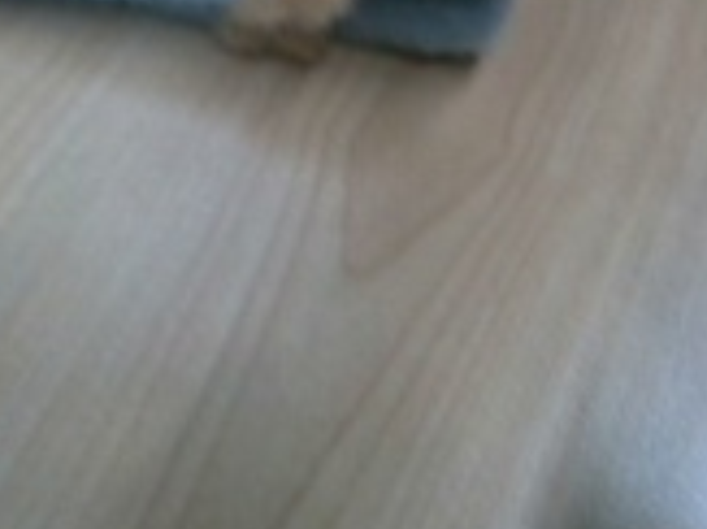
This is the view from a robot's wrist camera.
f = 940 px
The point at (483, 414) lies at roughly 128 mm from the camera.
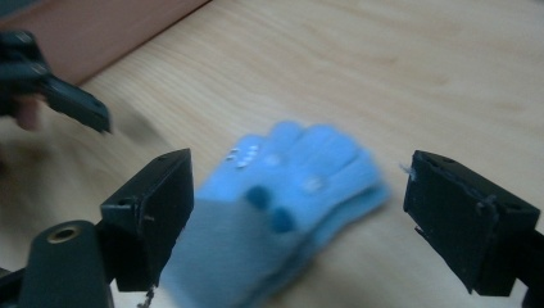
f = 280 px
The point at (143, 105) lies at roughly 241 mm from the camera.
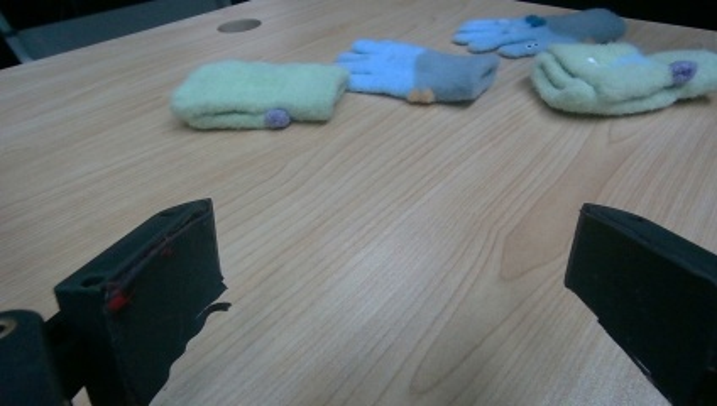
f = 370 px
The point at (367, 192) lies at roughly 191 mm from the camera.
